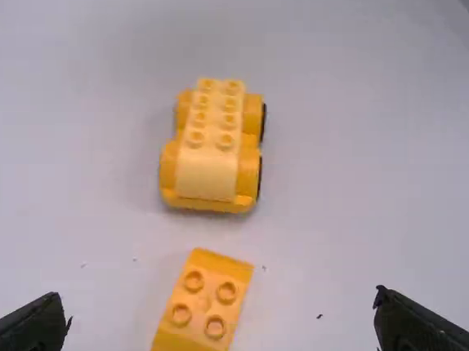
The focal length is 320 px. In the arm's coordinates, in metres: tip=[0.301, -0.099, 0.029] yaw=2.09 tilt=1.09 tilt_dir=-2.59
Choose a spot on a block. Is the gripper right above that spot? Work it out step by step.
Block: pixel (201, 316)
Spot straight below the gripper: (228, 343)
Offset right in the image ~ -0.011 m
Offset up in the image ~ 0.011 m
Image right, in the arm's axes = (cos(yaw), sin(yaw)) = (cos(2.09), sin(2.09)) = (-0.496, 0.868)
Image up, in the arm's axes = (-sin(yaw), cos(yaw)) = (-0.868, -0.496)
Move = offset right * image right + offset up * image up = -0.011 * (-0.496, 0.868) + 0.011 * (-0.868, -0.496) = (-0.004, -0.015) m
Goal = tip + move = (0.301, -0.099) + (-0.004, -0.015) = (0.297, -0.114) m
Length of the move = sqrt((-0.004)**2 + (-0.015)**2) = 0.016 m
Lined up (within 0.02 m)? 0.016 < 0.02, so yes
